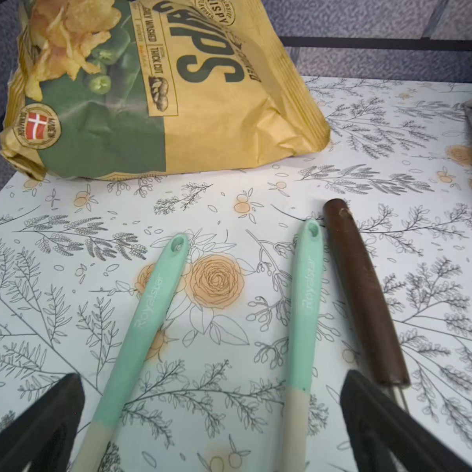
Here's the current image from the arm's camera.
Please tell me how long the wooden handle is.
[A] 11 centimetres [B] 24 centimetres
A
